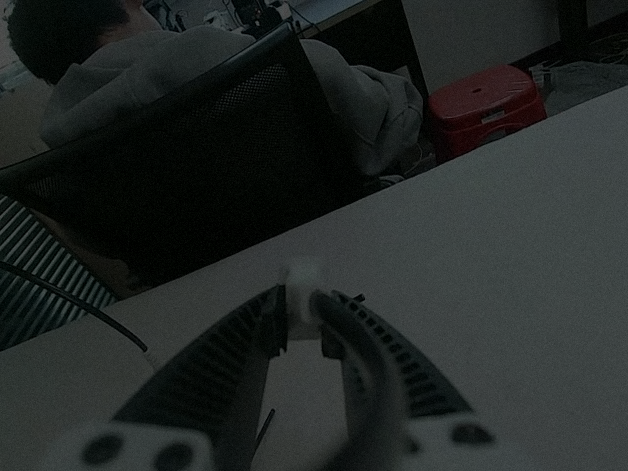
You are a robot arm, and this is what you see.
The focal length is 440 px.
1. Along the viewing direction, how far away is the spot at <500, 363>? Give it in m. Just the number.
0.275
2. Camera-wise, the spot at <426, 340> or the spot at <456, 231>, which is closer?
spot at <426, 340>
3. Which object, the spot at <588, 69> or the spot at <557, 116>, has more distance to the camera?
spot at <588, 69>
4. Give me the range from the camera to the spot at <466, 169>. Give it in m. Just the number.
0.443
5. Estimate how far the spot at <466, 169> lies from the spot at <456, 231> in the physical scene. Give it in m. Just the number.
0.091
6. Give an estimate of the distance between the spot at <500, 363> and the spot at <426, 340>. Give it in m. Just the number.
0.051
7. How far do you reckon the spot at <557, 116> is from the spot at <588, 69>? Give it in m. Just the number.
1.193
